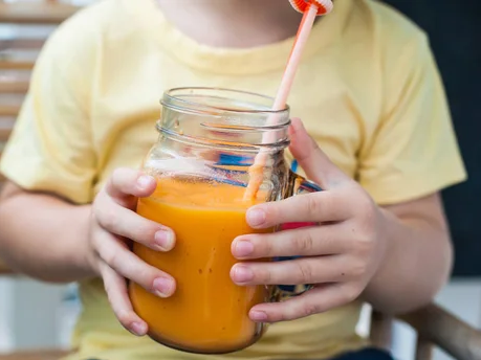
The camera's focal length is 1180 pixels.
Tell me the actual length of the glass mason jar @ (211, 214).
About 13.2 centimeters.
For the orange smoothie @ (198, 269), is its width over 9 centimeters? True or false?
False.
how wide would u say the glass mason jar @ (211, 214) is
About 8.1 centimeters.
